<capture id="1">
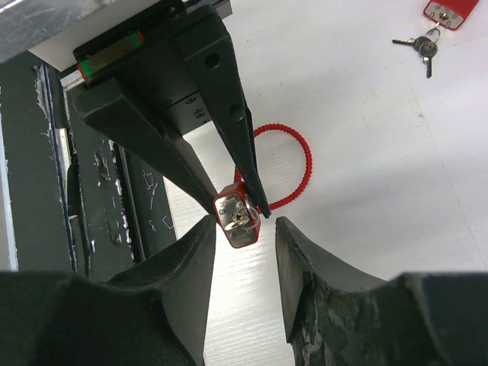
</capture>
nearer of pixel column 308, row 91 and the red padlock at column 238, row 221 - the red padlock at column 238, row 221
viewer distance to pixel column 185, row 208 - 27.4 centimeters
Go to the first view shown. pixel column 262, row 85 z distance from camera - 28.2 centimeters
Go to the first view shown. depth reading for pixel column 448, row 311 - 3.2 centimeters
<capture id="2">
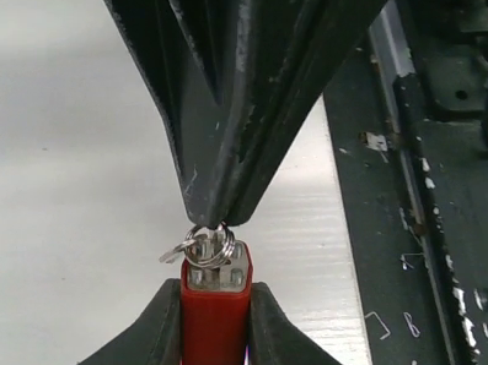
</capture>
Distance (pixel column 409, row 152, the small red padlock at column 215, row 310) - 17.9 centimeters
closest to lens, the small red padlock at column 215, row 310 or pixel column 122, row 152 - the small red padlock at column 215, row 310
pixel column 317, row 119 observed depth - 25.8 centimeters
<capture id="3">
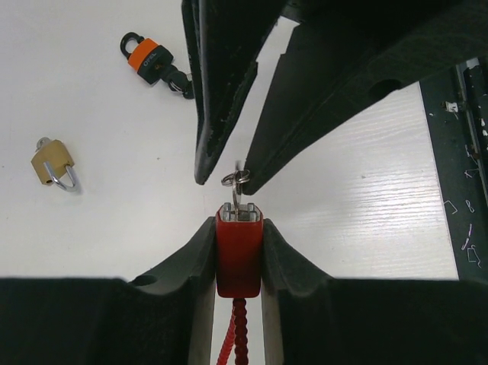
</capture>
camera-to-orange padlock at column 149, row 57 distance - 35.2 centimeters
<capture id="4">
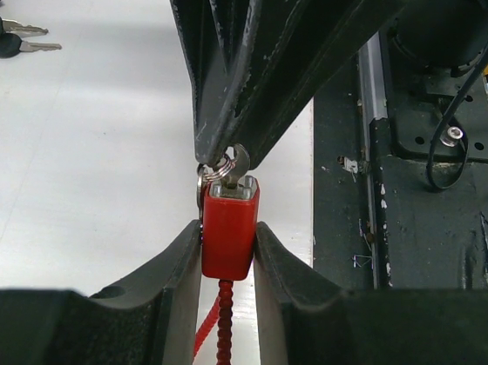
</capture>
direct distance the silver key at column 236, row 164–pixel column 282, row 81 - 3.1 centimeters
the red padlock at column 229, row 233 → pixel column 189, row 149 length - 12.9 centimeters
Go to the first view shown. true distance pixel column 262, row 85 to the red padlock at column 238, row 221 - 16.7 centimeters
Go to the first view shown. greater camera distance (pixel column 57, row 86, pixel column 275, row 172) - pixel column 57, row 86
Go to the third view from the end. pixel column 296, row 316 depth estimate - 21.0 centimeters
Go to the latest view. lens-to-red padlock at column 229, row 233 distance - 11.3 centimeters
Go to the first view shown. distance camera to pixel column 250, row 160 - 16.9 centimeters
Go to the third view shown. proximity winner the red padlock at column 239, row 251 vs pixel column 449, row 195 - the red padlock at column 239, row 251
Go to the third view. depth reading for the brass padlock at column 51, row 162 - 37.6 centimeters
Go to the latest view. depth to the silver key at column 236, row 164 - 11.7 centimeters
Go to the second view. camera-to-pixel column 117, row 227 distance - 22.4 centimeters
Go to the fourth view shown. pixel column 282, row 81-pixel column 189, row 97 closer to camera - pixel column 282, row 81
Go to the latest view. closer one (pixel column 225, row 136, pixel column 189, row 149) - pixel column 225, row 136
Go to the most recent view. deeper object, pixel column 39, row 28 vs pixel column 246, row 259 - pixel column 39, row 28
